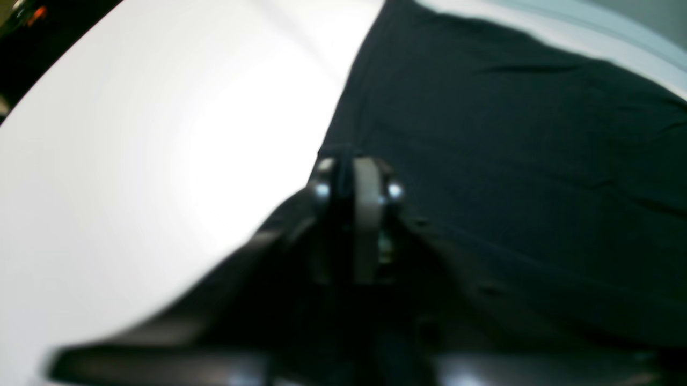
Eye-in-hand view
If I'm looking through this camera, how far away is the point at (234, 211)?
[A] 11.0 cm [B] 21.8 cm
B
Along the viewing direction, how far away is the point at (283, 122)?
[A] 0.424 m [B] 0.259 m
B
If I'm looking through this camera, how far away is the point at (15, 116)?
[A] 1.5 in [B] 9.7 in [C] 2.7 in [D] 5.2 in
B
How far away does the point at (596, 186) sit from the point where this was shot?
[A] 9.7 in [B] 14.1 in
A
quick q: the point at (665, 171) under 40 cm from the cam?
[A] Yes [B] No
A
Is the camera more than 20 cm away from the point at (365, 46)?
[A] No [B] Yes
B
